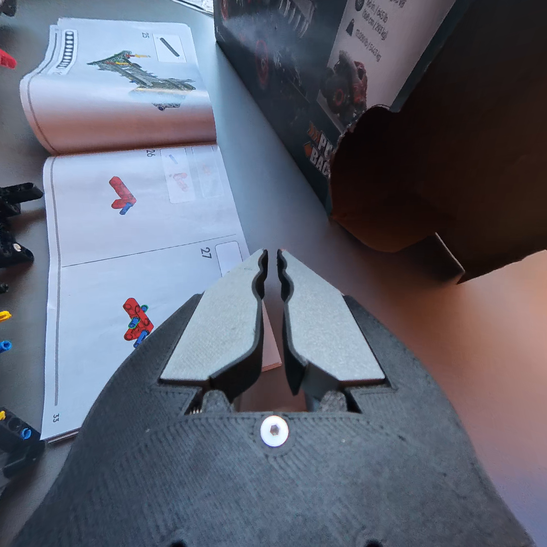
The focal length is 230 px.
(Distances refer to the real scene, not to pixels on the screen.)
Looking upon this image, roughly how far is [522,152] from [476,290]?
0.355 feet

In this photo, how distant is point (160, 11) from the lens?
0.269 m

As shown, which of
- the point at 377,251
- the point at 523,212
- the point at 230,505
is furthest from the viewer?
the point at 377,251

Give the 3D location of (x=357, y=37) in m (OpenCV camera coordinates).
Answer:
(0.043, -0.120, 0.117)

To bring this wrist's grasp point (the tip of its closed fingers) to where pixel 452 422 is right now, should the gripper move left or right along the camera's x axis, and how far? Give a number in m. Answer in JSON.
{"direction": "right", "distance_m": 0.044}

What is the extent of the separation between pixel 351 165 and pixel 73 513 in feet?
0.775

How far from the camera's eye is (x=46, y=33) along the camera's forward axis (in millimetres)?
228

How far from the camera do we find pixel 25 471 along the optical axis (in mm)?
113

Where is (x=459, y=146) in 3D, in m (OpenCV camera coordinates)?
(0.126, -0.085, 0.154)

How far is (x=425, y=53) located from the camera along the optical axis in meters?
0.095

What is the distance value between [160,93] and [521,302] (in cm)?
34.1

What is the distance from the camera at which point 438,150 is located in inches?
6.59

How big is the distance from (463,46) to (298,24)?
0.319 feet

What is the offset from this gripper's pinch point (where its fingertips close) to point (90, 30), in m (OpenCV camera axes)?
(-0.189, -0.237, 0.085)

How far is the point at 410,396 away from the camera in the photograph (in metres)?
0.060

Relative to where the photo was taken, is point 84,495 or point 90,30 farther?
point 90,30

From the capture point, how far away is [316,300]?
9.3 cm

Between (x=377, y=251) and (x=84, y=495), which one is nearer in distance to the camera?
(x=84, y=495)

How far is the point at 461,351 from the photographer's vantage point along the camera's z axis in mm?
170

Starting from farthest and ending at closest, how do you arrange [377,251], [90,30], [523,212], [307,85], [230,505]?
[90,30]
[377,251]
[307,85]
[523,212]
[230,505]

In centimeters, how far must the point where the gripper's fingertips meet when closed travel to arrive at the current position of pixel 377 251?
9.6

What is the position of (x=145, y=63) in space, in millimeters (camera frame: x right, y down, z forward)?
(-125, -205, 225)

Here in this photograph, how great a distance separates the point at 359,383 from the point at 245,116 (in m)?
0.252

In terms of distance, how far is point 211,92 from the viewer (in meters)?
0.232

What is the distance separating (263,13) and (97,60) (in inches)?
6.37

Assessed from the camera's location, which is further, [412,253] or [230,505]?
[412,253]

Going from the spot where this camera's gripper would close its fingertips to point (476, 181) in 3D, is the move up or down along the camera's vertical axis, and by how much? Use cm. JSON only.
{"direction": "up", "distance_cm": 4.9}
